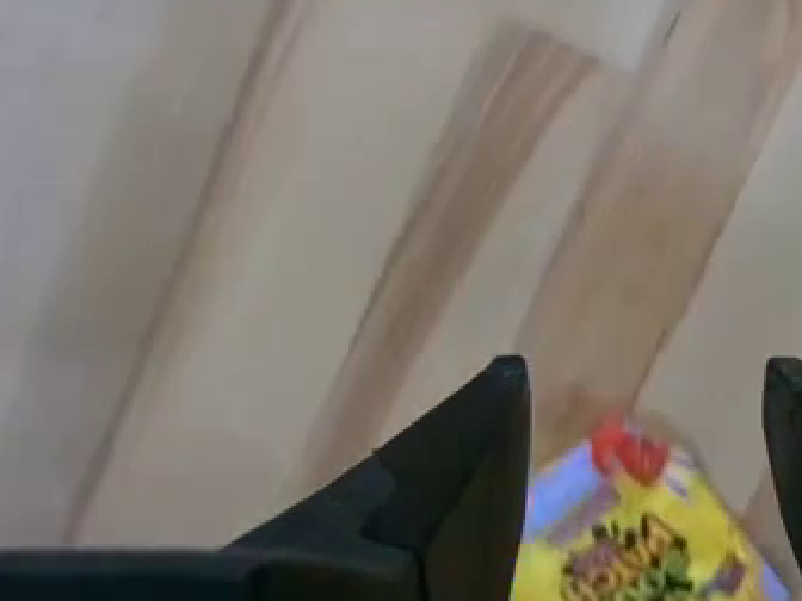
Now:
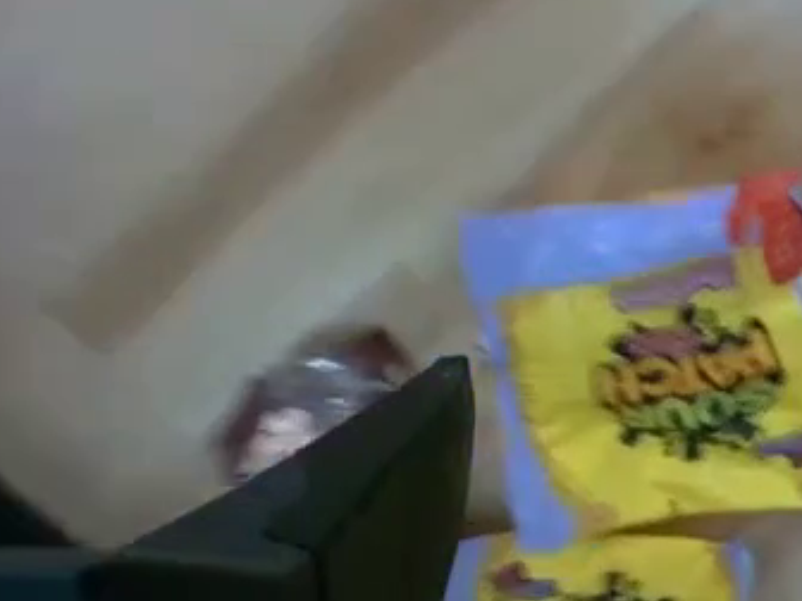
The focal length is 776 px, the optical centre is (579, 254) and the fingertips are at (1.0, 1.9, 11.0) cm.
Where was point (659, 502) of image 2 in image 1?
out of view
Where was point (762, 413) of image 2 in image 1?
[685, 570]
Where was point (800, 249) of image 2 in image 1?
[652, 455]
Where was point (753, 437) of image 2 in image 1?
[692, 588]
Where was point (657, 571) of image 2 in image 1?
out of view
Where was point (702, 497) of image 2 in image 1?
out of view
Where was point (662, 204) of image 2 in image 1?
[551, 471]
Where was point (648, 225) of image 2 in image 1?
[547, 488]
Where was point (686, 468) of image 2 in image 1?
out of view
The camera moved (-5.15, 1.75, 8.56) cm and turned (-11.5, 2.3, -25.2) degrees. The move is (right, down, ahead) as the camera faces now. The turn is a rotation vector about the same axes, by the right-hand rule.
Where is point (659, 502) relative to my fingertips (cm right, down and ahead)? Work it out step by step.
In image 1: out of view, so can't triangulate
Depth: about 17.8 cm
Right of the camera = (x - centre x) * depth / focal length = (659 - 579) * 17.8 / 776 = 1.8 cm
Down from the camera = (y - centre y) * depth / focal length = (502 - 254) * 17.8 / 776 = 5.7 cm
From the fingertips = (right, down, depth) - fingertips = (1.8, 5.7, 17.8) - (1.0, 1.9, 11.0) = (0.8, 3.8, 6.8) cm
Is that point where the fingertips would close? no
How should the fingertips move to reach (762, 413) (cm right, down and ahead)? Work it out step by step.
In image 1: (685, 570)
Lens distortion: small
Without the rotation = (685, 570) rotated by (11.5, -2.3, 25.2) degrees = (546, 411)
Shift in x = 546 - 762 = -216 px
Pixels from centre = 546 - 579 = -33 px
Depth = (focal length * move right - pixels from centre * move ahead) / shift = (776 * (-5.15) - (-33) * 8.56) / (-216) = (-3996.4 - (-282.48)) / (-216) = -3713.92 / (-216) = 17.2 cm
Right of the camera = (x - centre x) * depth / focal length = (762 - 579) * 17.2 / 776 = 4.1 cm
Down from the camera = (y - centre y) * depth / focal length = (413 - 254) * 17.2 / 776 = 3.5 cm
From the fingertips = (right, down, depth) - fingertips = (4.1, 3.5, 17.2) - (1.0, 1.9, 11.0) = (3.1, 1.6, 6.2) cm
Is that point where the fingertips would close? no
